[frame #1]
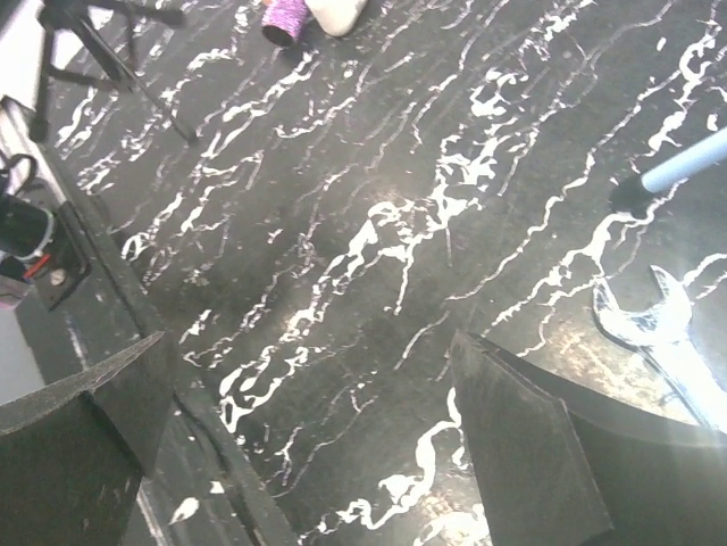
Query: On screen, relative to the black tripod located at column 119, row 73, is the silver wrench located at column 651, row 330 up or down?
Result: down
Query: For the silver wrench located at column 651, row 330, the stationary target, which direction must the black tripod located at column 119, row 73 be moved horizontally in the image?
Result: right
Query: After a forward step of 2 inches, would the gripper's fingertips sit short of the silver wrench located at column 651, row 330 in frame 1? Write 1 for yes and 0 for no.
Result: 1
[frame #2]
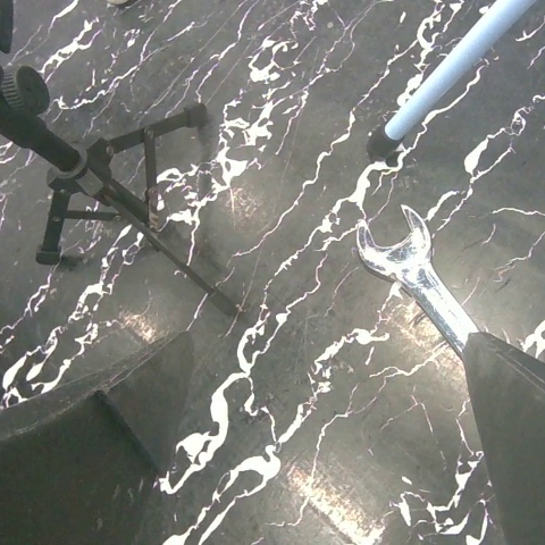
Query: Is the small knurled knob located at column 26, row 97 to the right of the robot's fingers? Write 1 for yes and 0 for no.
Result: 0
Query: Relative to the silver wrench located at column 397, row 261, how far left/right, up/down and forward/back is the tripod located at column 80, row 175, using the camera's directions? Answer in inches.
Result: 7 inches to the left, 2 inches up, 1 inch back
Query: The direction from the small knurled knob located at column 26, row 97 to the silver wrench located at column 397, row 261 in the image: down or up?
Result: down
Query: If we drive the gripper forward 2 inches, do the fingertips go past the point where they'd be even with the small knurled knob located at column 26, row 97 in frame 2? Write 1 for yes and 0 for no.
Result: 0
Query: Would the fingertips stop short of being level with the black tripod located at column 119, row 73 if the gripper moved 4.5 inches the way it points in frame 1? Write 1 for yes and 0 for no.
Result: 1
